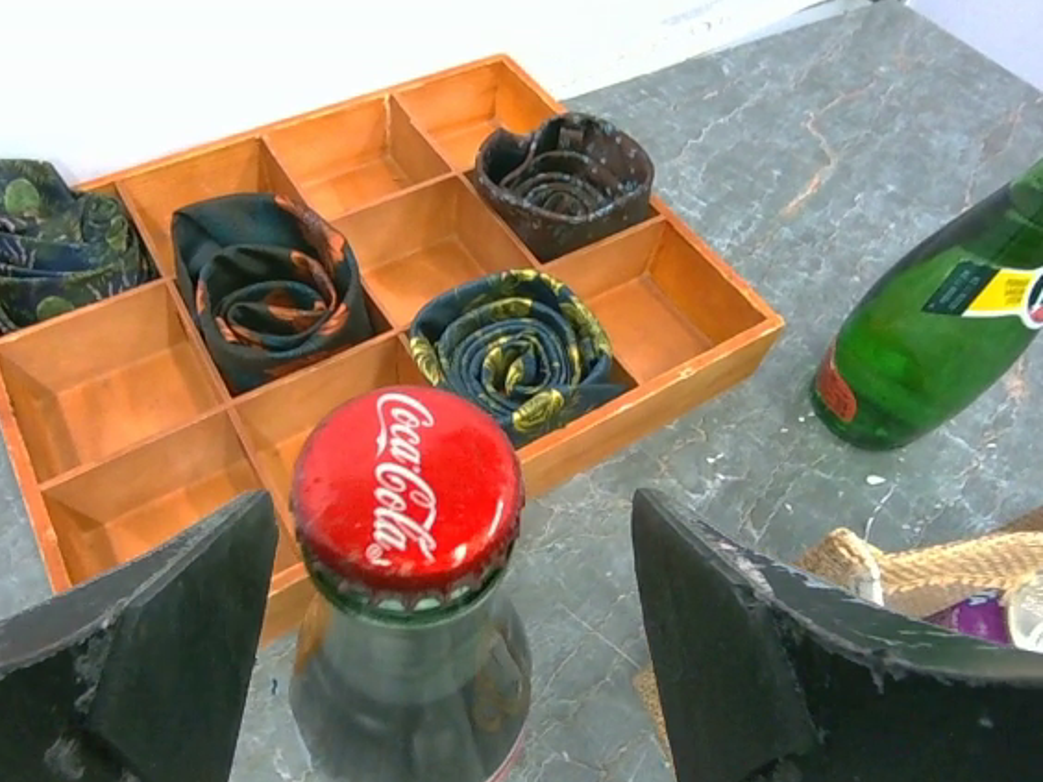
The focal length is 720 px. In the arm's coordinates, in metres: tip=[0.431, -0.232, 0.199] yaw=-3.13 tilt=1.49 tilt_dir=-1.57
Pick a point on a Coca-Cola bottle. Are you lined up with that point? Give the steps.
Coca-Cola bottle: at (407, 492)
Spot straight below the gripper: (440, 710)
Offset right in the picture ≈ -0.006 m
Offset up in the picture ≈ -0.031 m (as if seen from straight overhead; perspective puts the point's pixel above the landing spot)
Picture right, in the arm's axes = (cos(yaw), sin(yaw)) = (cos(-3.13), sin(-3.13)) = (-1.000, -0.012)
Picture up, in the arm's axes = (-sin(yaw), cos(yaw)) = (0.012, -1.000)
Move = offset right * picture right + offset up * picture up = -0.006 * (-1.000, -0.012) + (-0.031) * (0.012, -1.000) = (0.006, 0.031) m
New position = tip + move = (0.431, -0.232) + (0.006, 0.031) = (0.437, -0.201) m
Distance to move = sqrt(0.006^2 + 0.031^2) = 0.032 m
Lined up (within 0.02 m)? 0.032 >= 0.02, so no
